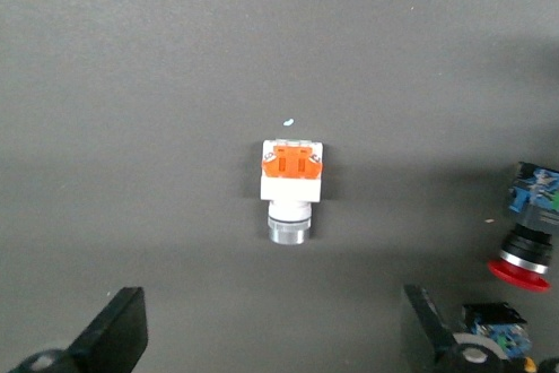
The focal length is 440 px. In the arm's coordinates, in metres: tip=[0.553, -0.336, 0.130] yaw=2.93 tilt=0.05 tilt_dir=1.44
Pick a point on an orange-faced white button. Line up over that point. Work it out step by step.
Orange-faced white button: pixel (290, 190)
Going straight down, the gripper lands at: (285, 225)
Offset right in the image ≈ 0.004 m
Offset up in the image ≈ 0.023 m
Image right, in the arm's axes = (cos(yaw), sin(yaw)) = (cos(2.93), sin(2.93)) = (-0.978, 0.210)
Image up, in the arm's axes = (-sin(yaw), cos(yaw)) = (-0.210, -0.978)
Move = offset right × image right + offset up × image up = 0.004 × (-0.978, 0.210) + 0.023 × (-0.210, -0.978) = (-0.009, -0.022) m
Target = tip + move = (0.553, -0.336) + (-0.009, -0.022) = (0.544, -0.358) m
Distance to move = √((-0.009)² + (-0.022)²) = 0.024 m
Already lined up (within 0.02 m)? 0.024 ≥ 0.02, so no
